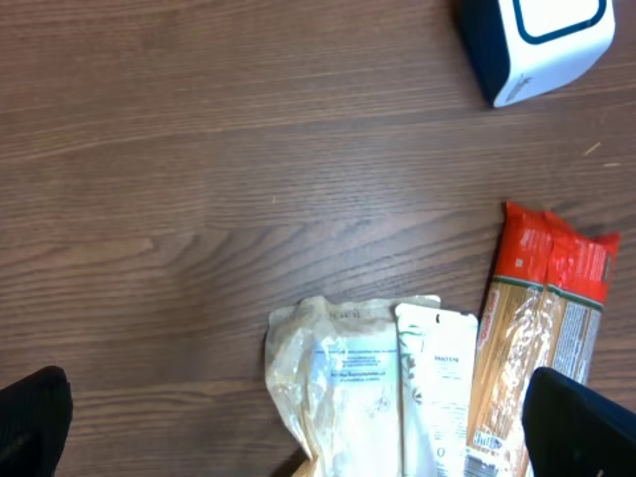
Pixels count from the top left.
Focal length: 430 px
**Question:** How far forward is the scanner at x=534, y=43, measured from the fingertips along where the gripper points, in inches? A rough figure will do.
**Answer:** 11 inches

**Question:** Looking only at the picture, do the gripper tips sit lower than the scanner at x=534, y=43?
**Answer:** Yes

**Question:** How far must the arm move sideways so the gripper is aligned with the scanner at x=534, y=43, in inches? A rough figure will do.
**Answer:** Right: 7 inches

